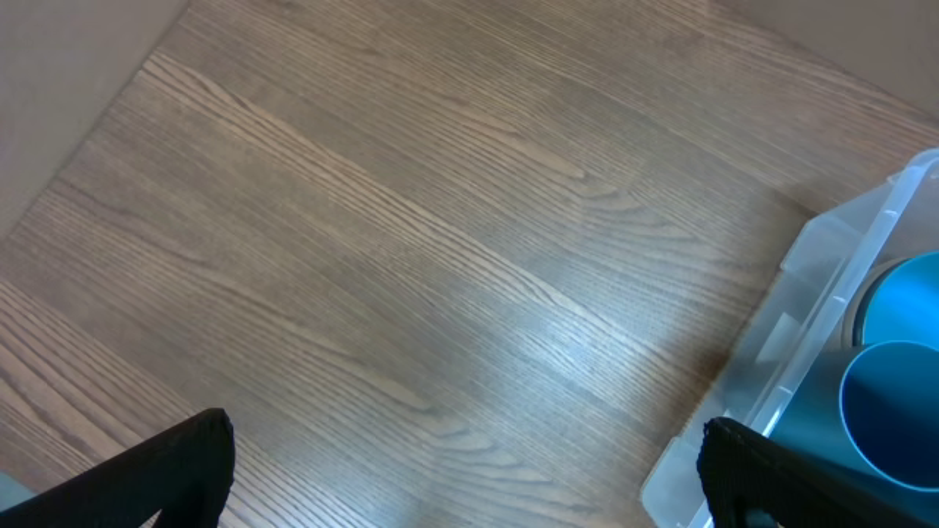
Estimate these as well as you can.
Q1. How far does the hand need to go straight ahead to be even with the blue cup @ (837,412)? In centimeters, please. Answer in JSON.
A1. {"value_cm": 15.9}

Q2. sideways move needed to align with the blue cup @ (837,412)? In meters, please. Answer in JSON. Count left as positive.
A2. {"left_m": -0.233}

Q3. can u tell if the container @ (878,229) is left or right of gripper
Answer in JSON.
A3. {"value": "right"}

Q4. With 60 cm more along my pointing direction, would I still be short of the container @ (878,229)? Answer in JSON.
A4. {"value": false}

